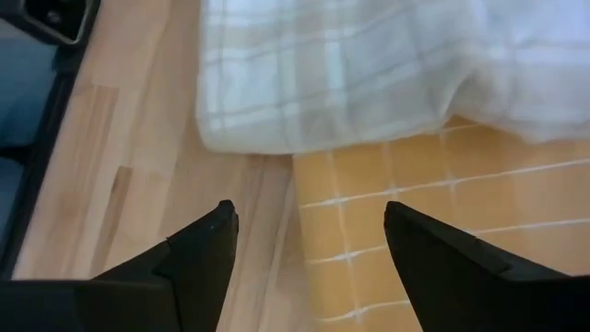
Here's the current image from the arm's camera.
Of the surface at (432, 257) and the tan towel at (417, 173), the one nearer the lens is the surface at (432, 257).
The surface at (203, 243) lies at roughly 2.9 inches from the camera.
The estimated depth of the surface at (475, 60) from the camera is 5.2 inches.
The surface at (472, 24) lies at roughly 5.5 inches from the camera.
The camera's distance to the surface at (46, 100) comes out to 9.9 inches.
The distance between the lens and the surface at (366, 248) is 6.9 inches.
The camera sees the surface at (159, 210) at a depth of 8.8 inches.
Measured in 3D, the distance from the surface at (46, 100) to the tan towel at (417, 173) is 11.7 inches.
